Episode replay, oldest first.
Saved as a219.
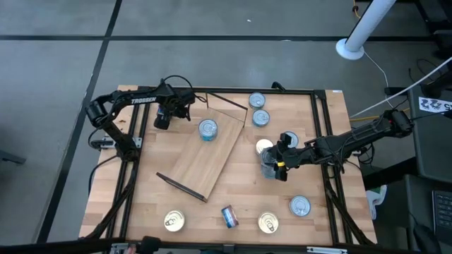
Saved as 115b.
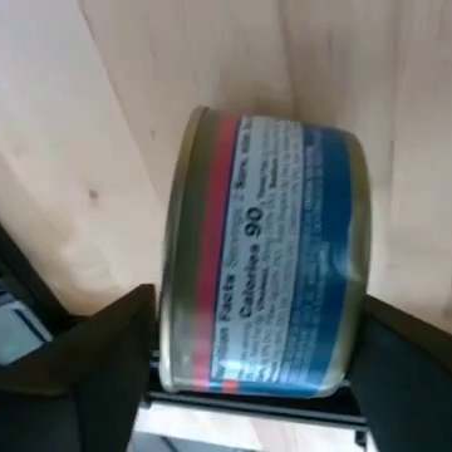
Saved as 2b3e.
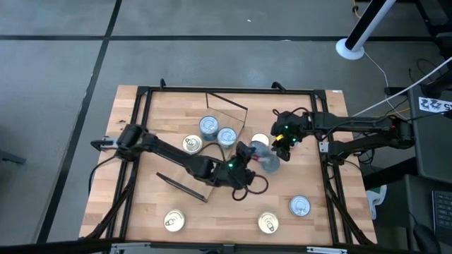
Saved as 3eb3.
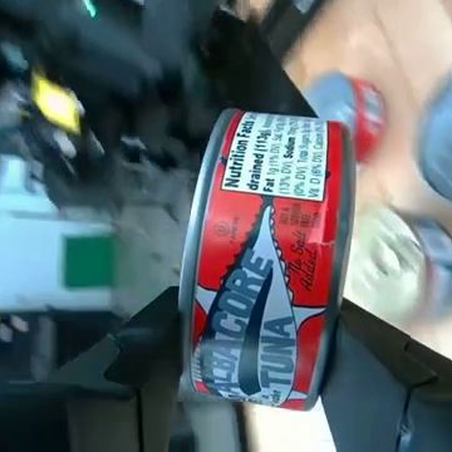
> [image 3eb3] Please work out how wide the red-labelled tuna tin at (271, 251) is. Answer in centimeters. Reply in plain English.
From the image, the width of the red-labelled tuna tin at (271, 251) is estimated at 3.3 centimeters.
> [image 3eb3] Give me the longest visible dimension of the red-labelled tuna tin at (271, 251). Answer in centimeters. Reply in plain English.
End to end, the red-labelled tuna tin at (271, 251) spans about 7.0 centimeters.
